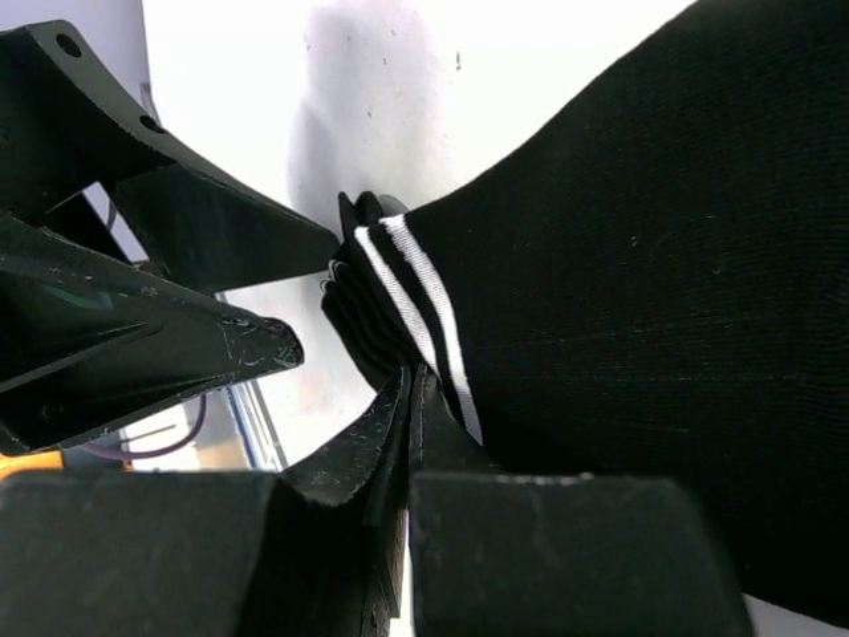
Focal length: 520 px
Prompt: how far the fabric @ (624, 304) from gripper fingers
Response: About 75 mm.

